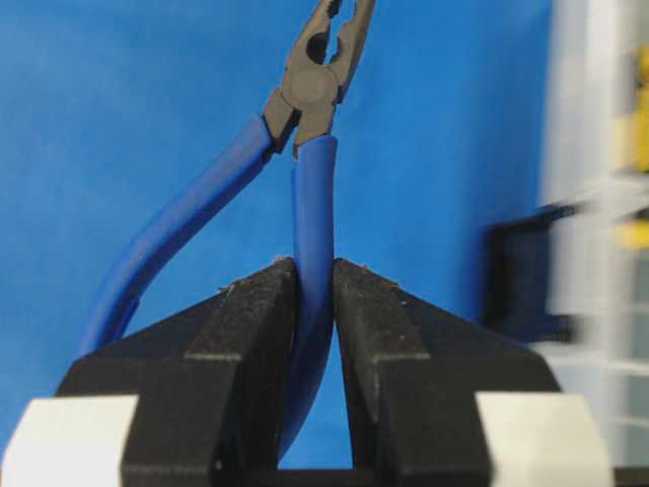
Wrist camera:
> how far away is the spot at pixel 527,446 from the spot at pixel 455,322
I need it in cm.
3
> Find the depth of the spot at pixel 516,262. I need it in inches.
11
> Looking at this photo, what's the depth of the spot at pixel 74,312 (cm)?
29
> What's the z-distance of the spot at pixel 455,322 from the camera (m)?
0.10
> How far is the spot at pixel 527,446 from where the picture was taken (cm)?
8
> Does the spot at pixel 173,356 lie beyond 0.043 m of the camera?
yes
